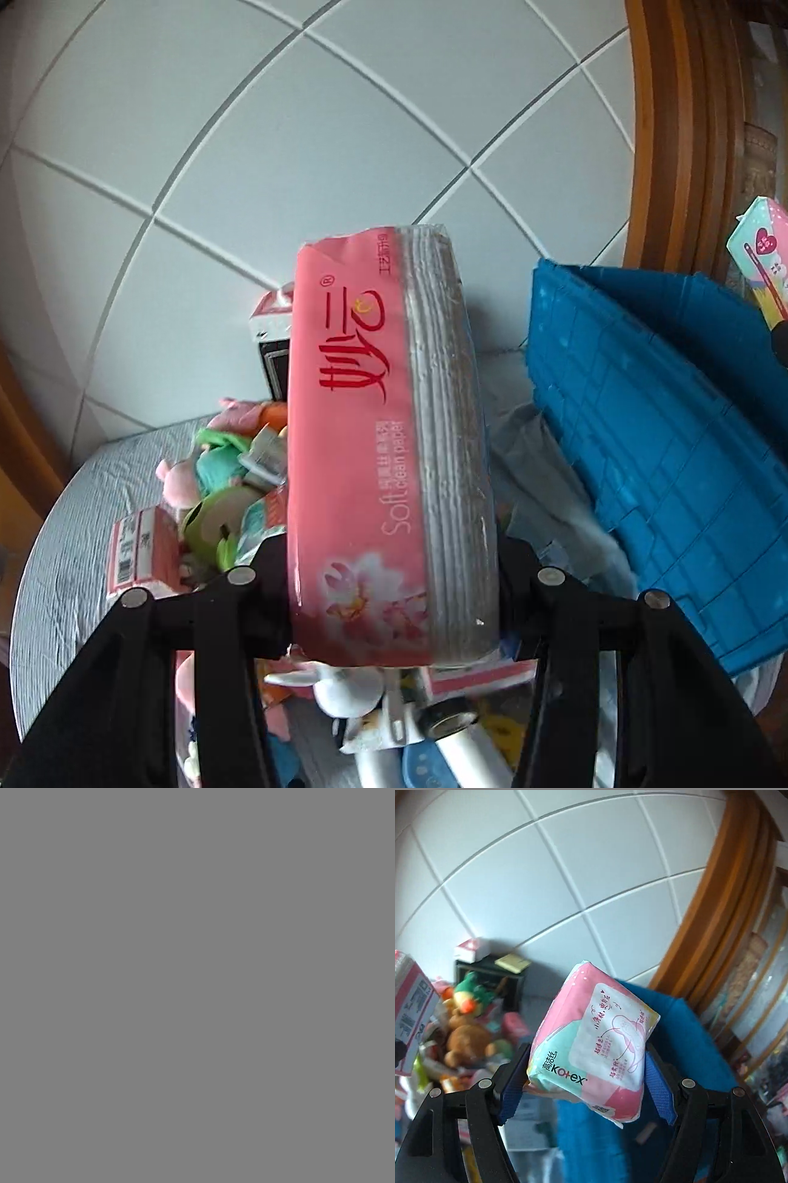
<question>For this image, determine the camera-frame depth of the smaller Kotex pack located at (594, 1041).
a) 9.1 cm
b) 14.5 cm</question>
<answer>a)</answer>
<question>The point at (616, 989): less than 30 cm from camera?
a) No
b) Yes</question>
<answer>b)</answer>
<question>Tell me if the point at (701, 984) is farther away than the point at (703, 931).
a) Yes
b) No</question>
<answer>a)</answer>
